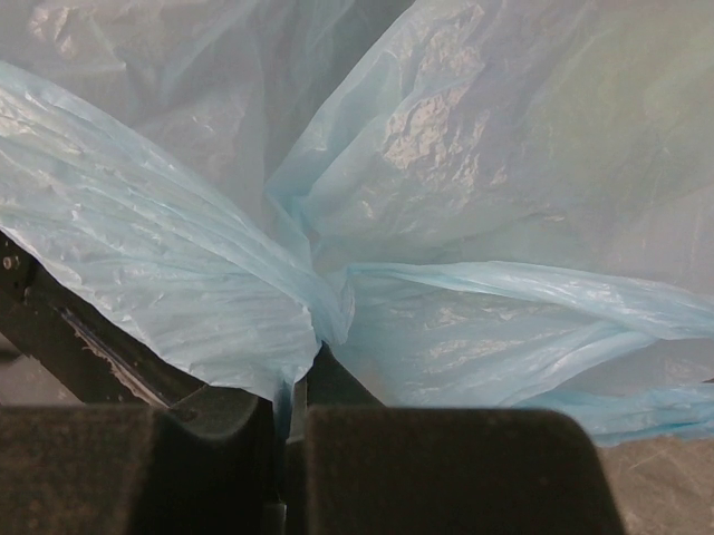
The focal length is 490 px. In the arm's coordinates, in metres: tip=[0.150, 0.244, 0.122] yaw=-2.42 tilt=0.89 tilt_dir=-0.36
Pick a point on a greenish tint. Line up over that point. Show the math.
Greenish tint: pixel (637, 100)
Going straight down, the gripper lands at: (397, 287)
Error right in the image ≈ 0.090 m
Error up in the image ≈ 0.078 m
Image right, in the arm's axes = (cos(yaw), sin(yaw)) = (cos(-2.42), sin(-2.42)) = (-0.751, -0.661)
Image up, in the arm's axes = (-sin(yaw), cos(yaw)) = (0.661, -0.751)
Move = error right · image right + error up · image up = 0.090 · (-0.751, -0.661) + 0.078 · (0.661, -0.751) = (-0.016, -0.118) m
Goal = tip + move = (0.150, 0.244) + (-0.016, -0.118) = (0.134, 0.126) m
Distance to move = √((-0.016)² + (-0.118)²) = 0.119 m
Lined up before the move (within 0.02 m)? 0.119 ≥ 0.02, so no
